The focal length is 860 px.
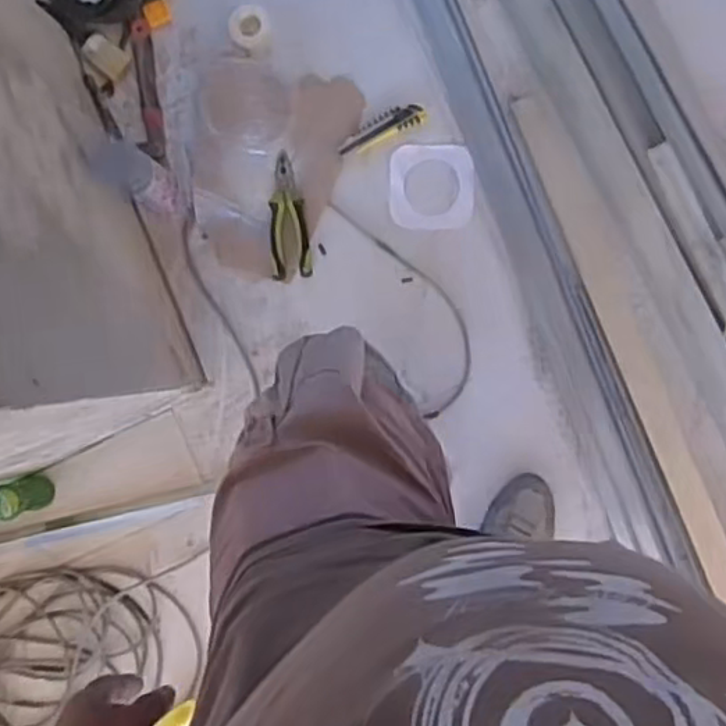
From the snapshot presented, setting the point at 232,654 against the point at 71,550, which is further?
the point at 71,550

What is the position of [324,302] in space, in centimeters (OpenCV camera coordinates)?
(-6.1, -9.6, 137.6)

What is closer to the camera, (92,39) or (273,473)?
(273,473)

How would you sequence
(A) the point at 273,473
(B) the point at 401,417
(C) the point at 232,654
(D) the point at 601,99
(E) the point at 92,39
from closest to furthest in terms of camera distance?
(C) the point at 232,654 < (A) the point at 273,473 < (B) the point at 401,417 < (D) the point at 601,99 < (E) the point at 92,39

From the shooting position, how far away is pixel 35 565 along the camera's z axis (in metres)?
1.40

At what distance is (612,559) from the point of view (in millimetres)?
380

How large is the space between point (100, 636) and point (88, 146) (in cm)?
76.8

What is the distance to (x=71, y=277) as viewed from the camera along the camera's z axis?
3.363 feet

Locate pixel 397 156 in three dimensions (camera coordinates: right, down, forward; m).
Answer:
(0.053, -0.325, 1.362)

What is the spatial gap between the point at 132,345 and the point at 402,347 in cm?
43.5

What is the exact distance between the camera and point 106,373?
98.2cm

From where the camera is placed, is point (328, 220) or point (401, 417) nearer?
point (401, 417)

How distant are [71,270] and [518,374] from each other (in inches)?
27.18

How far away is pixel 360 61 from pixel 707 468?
829mm

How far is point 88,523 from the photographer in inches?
55.29

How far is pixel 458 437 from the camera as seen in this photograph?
1387 millimetres

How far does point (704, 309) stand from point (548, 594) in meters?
1.05

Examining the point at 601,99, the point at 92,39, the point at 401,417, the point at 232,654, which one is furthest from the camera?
the point at 92,39

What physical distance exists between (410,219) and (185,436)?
497 mm

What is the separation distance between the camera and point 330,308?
137.5 centimetres

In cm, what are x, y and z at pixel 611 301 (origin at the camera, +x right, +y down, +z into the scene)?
(38.6, -9.6, 134.5)

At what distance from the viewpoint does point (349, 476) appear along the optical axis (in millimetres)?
667

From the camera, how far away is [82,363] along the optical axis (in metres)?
0.92
